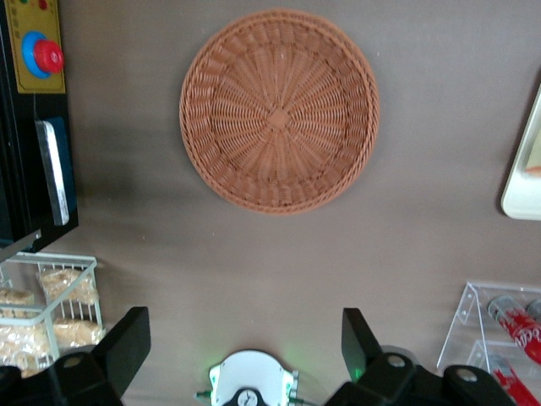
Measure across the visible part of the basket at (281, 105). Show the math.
Real span ≈ 28.8 cm
Edge pixels: (180, 112), (378, 112)
Apparent span = 378 − 180 = 198 px
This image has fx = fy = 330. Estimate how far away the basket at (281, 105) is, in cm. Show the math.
Depth = focal length × real span ÷ apparent span = 330 × 28.8 ÷ 198 = 48.0 cm
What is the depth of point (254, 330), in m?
0.695
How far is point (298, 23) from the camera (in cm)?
43.4
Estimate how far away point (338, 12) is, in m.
0.473
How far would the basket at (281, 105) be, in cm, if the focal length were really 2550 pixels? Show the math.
Depth = focal length × real span ÷ apparent span = 2550 × 28.8 ÷ 198 = 370.9 cm
